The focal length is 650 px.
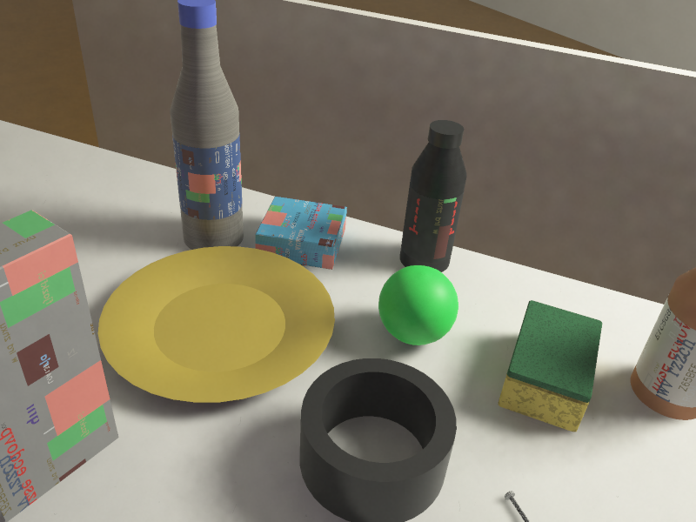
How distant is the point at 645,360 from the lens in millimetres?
509

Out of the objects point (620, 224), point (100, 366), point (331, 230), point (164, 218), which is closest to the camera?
point (100, 366)

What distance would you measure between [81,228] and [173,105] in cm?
18.3

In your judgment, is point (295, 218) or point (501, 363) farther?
point (295, 218)

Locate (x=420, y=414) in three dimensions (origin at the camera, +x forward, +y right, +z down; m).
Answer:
(0.459, 0.051, 0.109)

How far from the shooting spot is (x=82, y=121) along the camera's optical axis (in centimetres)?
231.2

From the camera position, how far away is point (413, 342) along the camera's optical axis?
529mm

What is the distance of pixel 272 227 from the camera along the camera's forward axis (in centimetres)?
63.0

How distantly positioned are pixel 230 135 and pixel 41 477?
1.023ft

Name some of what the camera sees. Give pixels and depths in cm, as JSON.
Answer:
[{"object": "bottle", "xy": [434, 198], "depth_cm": 58.2}, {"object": "sponge", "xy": [552, 366], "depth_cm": 48.7}, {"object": "box", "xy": [303, 231], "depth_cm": 62.7}]

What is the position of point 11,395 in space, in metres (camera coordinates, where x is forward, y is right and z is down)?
(0.365, -0.189, 0.076)

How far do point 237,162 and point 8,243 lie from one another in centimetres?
28.2

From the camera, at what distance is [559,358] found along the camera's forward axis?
494 mm

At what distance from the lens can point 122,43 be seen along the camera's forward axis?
107.1cm

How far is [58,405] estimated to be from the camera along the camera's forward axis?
1.305ft

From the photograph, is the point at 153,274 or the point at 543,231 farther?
the point at 543,231

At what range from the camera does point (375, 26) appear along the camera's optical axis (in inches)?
35.09

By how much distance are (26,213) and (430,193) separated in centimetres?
33.5
